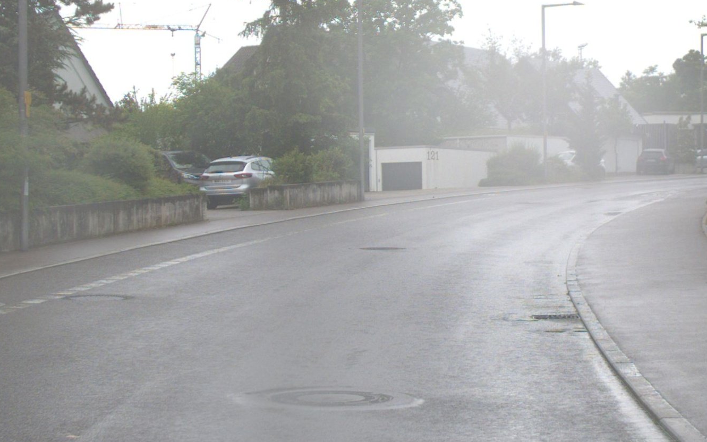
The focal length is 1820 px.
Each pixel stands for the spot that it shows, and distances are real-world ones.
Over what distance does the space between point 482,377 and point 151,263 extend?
588 inches

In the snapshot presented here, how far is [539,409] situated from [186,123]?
50.3 metres

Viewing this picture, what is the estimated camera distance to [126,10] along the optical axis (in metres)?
38.0

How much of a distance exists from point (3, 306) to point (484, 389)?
8494 mm

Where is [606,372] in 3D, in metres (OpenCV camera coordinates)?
(2.01, 1.19, 14.46)

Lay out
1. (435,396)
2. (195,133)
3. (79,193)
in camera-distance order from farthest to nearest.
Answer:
(195,133)
(79,193)
(435,396)

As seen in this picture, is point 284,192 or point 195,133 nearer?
point 284,192

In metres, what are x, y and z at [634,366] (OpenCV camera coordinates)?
(2.23, 1.15, 14.45)

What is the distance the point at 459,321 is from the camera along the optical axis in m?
19.1

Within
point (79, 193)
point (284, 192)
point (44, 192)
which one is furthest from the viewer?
point (284, 192)

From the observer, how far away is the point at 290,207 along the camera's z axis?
49.8 meters

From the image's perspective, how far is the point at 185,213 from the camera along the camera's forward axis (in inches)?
1565

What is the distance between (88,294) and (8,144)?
7745mm

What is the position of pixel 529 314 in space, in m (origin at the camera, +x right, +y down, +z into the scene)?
(1.94, 1.02, 19.99)

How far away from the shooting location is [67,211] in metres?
31.8

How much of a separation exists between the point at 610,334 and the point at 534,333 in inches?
39.3

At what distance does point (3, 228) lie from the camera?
29178 millimetres

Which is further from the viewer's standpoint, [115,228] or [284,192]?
[284,192]

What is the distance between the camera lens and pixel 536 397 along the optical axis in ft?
42.5

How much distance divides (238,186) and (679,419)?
41.3 metres

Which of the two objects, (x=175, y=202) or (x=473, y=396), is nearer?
(x=473, y=396)

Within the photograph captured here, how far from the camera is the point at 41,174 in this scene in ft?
98.6

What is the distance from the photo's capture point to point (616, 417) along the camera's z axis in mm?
11997
